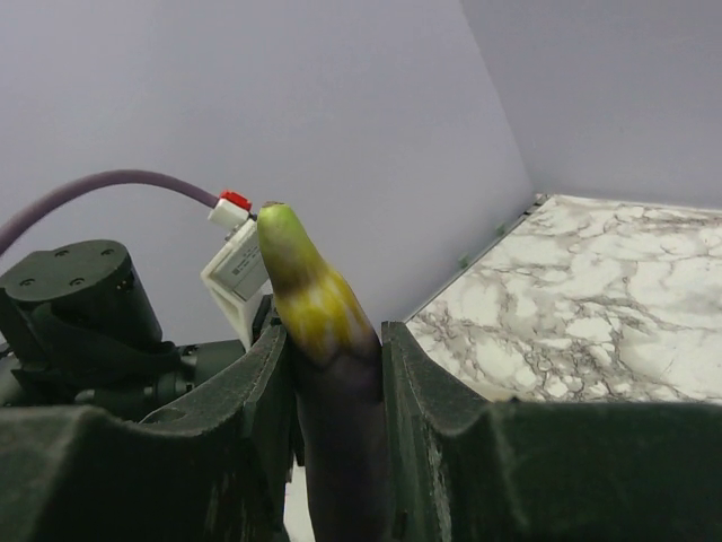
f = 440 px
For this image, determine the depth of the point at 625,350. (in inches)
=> approximately 20.1 in
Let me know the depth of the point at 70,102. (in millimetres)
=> approximately 532 mm
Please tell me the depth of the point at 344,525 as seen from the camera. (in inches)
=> approximately 5.1 in
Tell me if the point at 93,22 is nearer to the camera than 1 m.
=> yes
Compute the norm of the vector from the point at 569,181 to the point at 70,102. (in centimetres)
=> approximately 78.5 cm
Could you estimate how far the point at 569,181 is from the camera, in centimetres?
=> approximately 80.7 cm
